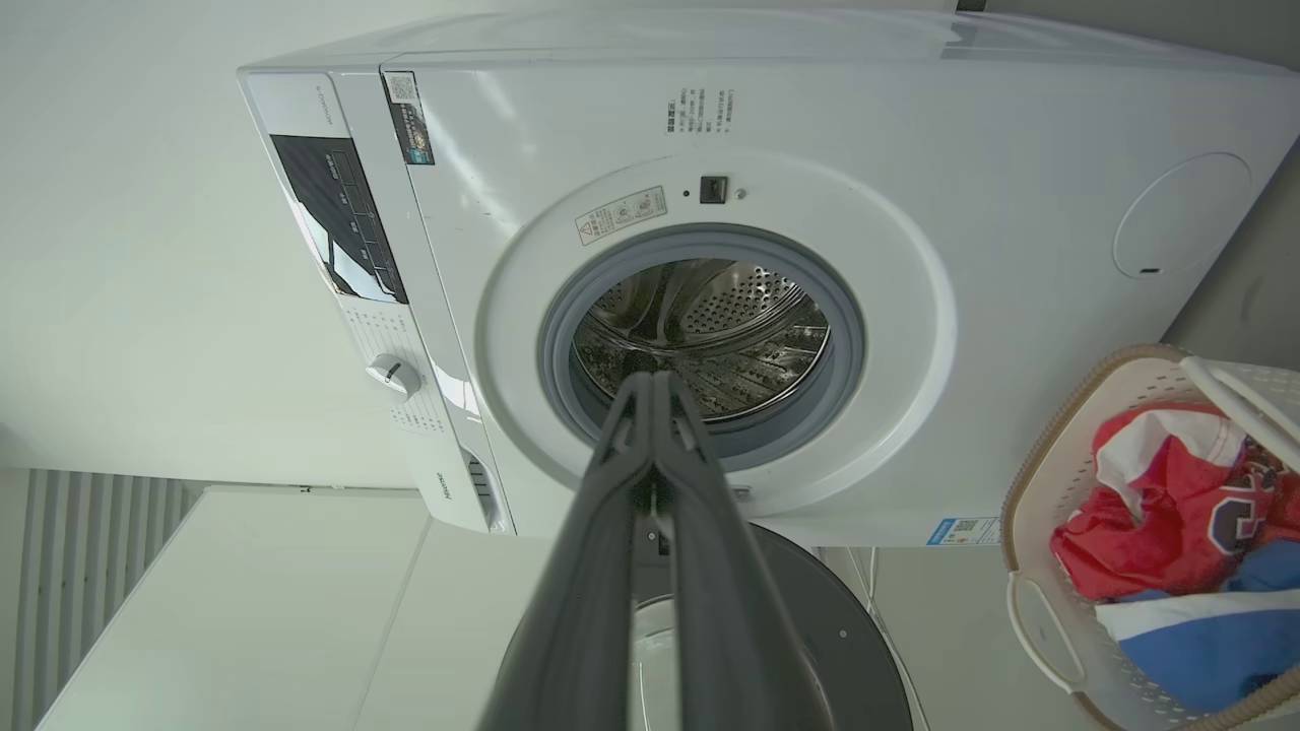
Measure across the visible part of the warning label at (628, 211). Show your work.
Actual size ≈ 7.9 cm
Edges: (578, 231), (664, 197)
Size in the image = √((664 − 578)² + (231 − 197)²) = 92 px
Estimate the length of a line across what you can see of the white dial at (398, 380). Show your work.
Actual size ≈ 5.2 cm
Edges: (379, 356), (410, 395)
Size in the image = √((410 − 379)² + (395 − 356)²) = 50 px
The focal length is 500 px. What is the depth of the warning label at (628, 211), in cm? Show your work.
Distance = focal length × actual size / size in the image = 500 × 7.9 / 92 = 42.9 cm
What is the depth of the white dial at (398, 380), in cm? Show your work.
Distance = focal length × actual size / size in the image = 500 × 5.2 / 50 = 52.0 cm
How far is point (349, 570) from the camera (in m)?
1.299
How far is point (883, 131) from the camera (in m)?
0.358
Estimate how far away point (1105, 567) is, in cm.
43.7
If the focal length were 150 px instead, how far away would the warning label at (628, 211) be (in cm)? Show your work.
Distance = focal length × actual size / size in the image = 150 × 7.9 / 92 = 12.9 cm
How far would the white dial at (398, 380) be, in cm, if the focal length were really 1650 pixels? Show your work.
Distance = focal length × actual size / size in the image = 1650 × 5.2 / 50 = 171.6 cm
